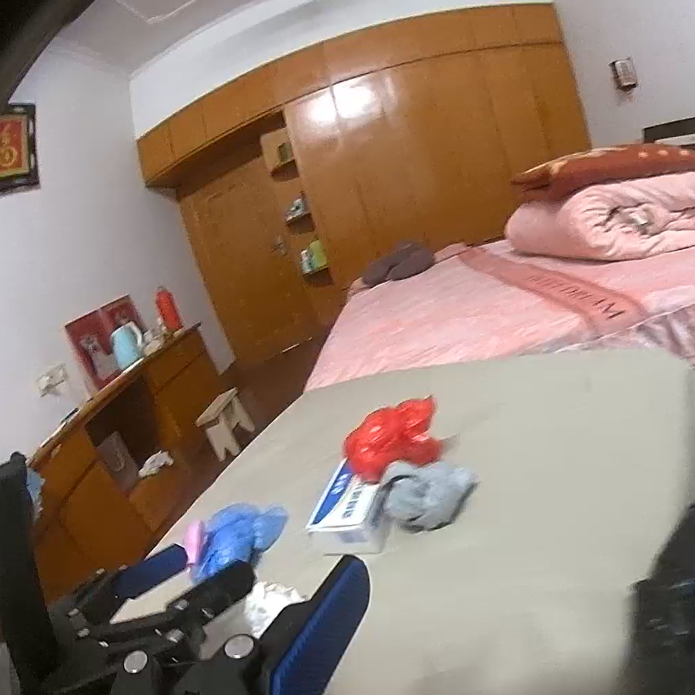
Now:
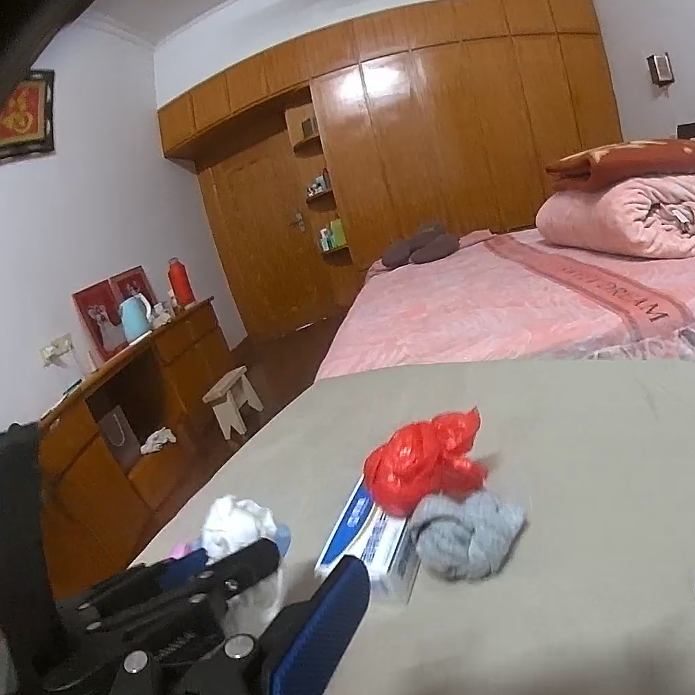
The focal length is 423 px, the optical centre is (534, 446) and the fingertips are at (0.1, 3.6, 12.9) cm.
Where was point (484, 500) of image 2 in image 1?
[440, 466]
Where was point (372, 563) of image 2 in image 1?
[351, 518]
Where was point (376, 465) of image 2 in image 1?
[352, 443]
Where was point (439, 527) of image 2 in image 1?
[401, 484]
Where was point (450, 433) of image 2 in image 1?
[411, 415]
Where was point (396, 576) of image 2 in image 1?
[371, 527]
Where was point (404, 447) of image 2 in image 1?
[374, 426]
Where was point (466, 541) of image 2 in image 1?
[422, 495]
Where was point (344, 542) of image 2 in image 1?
[330, 506]
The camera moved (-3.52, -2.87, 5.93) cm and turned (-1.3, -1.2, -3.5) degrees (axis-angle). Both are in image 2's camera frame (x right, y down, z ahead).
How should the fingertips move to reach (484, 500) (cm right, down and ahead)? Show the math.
Match in image 1: (440, 466)
Lens distortion: small
Corrected for the turn = (440, 466) rotated by (1.3, 1.2, 3.5) degrees = (449, 451)
Disparity in y = 451 - 500 = -49 px
Pixels from centre = 451 - 446 = 5 px
Depth = (focal length * move down - pixels from centre * move ahead) / disparity = (423 * (-2.87) - 5 * 5.93) / (-49) = (-1214.01 - 29.65) / (-49) = -1243.66 / (-49) = 25.4 cm
Right of the camera = (x - centre x) * depth / focal length = (484 - 534) * 25.4 / 423 = -3.0 cm
Down from the camera = (y - centre y) * depth / focal length = (500 - 446) * 25.4 / 423 = 3.2 cm
Offset = (right, down, depth) - fingertips = (-3.0, 3.2, 25.4) - (0.1, 3.6, 12.9) = (-3.1, -0.4, 12.5) cm
Between the fingers? no
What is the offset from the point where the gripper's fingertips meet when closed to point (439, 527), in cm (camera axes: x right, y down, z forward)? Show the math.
Match in image 1: (401, 484)
Lens distortion: small
Corrected for the turn = (401, 484) rotated by (1.3, 1.2, 3.5) degrees = (409, 466)
Disparity in y = 466 - 527 = -61 px
Pixels from centre = 466 - 446 = 20 px
Depth = (focal length * move down - pixels from centre * move ahead) / disparity = (423 * (-2.87) - 20 * 5.93) / (-61) = (-1214.01 - 118.6) / (-61) = -1332.61 / (-61) = 21.8 cm
Right of the camera ≈ -5.0 cm
Down from the camera ≈ 4.3 cm
Offset = (right, down, depth) - fingertips = (-5.0, 4.3, 21.8) - (0.1, 3.6, 12.9) = (-5.1, 0.7, 8.9) cm
Between the fingers? no
